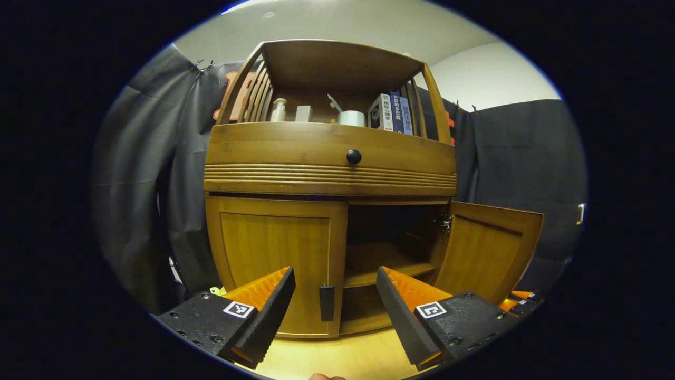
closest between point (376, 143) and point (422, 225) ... Point (376, 143).
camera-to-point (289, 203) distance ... 27.7cm.
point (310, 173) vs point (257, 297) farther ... Point (310, 173).
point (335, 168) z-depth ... 27.7cm.
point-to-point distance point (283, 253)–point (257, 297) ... 21.5cm.
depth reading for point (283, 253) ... 28.6cm.
